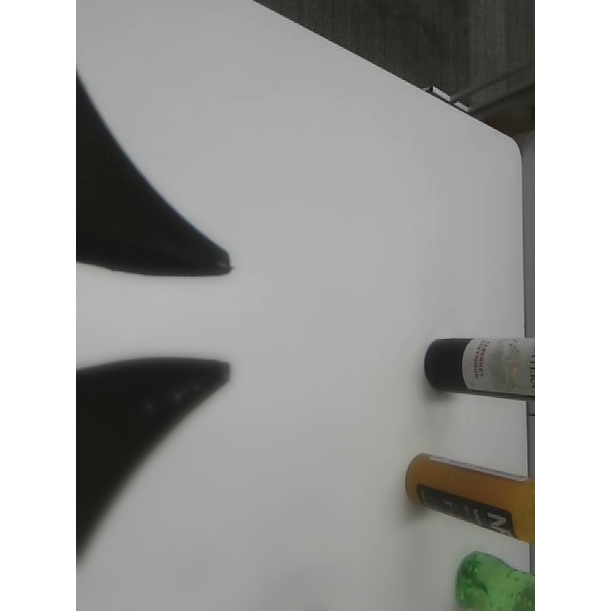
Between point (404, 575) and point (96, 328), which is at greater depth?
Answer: point (404, 575)
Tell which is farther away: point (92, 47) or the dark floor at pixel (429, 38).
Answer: dark floor at pixel (429, 38)
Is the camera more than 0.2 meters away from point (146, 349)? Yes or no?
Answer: yes
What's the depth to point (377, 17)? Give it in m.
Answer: 1.636
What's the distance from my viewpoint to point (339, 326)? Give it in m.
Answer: 0.458
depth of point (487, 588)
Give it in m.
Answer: 0.516
